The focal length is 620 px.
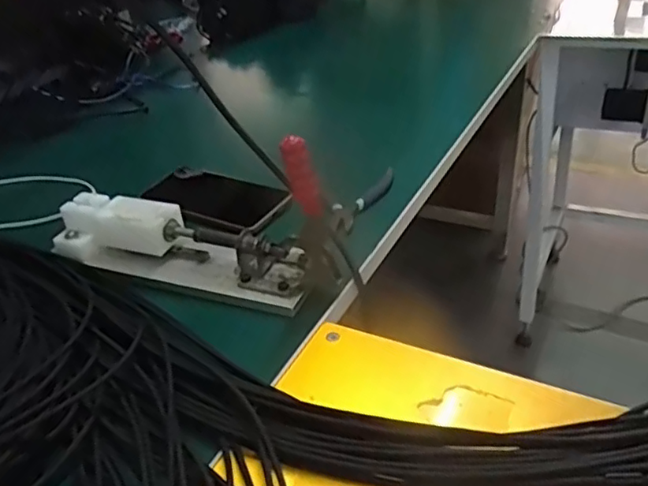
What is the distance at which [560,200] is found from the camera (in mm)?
1601

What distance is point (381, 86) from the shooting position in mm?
1533

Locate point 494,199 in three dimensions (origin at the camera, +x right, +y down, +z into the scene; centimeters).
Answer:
(47.6, -12.2, 172.1)

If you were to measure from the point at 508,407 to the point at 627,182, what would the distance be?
2.03 metres

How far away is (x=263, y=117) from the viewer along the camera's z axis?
140.2 centimetres

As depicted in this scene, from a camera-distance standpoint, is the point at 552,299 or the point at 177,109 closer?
the point at 177,109

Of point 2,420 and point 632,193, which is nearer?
point 2,420

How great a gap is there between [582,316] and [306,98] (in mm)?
978

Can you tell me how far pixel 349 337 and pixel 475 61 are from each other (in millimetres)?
1273

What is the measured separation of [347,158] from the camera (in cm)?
155.9

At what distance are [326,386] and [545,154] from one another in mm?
955

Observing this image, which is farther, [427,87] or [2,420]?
[427,87]

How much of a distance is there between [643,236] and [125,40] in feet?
4.43

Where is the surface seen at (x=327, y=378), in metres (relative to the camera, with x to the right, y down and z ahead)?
(0.003, 0.097, 0.443)

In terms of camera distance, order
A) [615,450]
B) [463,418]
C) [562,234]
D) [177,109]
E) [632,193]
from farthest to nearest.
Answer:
[632,193] > [562,234] > [177,109] > [463,418] > [615,450]

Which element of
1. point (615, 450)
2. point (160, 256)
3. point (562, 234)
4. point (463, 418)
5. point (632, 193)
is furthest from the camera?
point (632, 193)

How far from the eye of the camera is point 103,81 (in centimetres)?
101.0

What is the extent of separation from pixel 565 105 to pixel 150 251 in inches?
44.88

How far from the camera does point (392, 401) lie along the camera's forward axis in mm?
416

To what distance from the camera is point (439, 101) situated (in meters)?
1.59

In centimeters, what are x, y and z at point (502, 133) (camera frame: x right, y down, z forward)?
(47.0, -28.7, 162.3)

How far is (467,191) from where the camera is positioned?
5.719 ft

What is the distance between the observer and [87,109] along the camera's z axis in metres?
0.95
